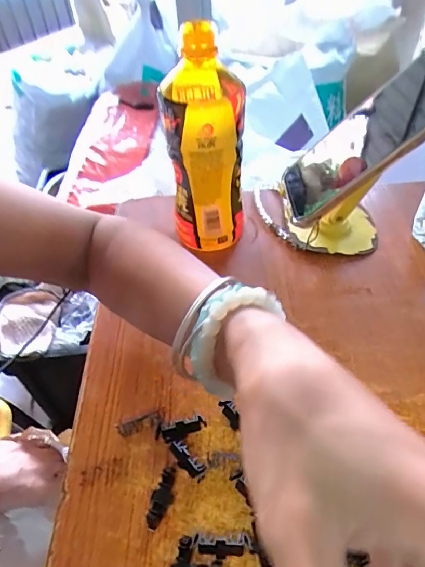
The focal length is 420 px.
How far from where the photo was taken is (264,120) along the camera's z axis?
2.848 ft

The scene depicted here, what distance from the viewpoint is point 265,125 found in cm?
88.6

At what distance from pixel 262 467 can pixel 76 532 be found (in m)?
0.19

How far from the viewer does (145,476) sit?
0.28 metres

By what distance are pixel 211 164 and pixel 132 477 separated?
24.3cm

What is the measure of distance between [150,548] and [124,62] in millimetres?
1103

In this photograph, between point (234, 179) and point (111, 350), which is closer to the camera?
point (111, 350)

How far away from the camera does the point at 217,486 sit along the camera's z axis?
0.27m

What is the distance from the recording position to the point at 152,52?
101.0 cm

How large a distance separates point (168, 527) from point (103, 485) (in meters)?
0.05

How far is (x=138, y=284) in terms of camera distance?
259 millimetres

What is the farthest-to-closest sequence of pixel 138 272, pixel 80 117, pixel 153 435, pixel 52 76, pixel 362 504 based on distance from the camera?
pixel 52 76 → pixel 80 117 → pixel 153 435 → pixel 138 272 → pixel 362 504

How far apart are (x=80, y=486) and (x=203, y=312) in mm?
171

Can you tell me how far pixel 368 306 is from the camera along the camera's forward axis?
0.37 metres

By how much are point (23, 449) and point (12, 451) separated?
0.040ft

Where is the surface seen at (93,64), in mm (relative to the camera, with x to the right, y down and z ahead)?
(-329, -603, 1147)

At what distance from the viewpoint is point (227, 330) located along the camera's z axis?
0.575 feet

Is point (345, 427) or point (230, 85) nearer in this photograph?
point (345, 427)

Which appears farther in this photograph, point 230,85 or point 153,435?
point 230,85

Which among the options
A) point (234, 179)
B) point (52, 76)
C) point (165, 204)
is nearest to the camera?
point (234, 179)

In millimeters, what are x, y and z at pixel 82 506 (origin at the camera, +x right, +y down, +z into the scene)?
(-84, 144, 268)

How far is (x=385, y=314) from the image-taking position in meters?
0.36

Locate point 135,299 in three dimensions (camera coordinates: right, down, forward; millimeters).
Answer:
(-50, 10, 270)
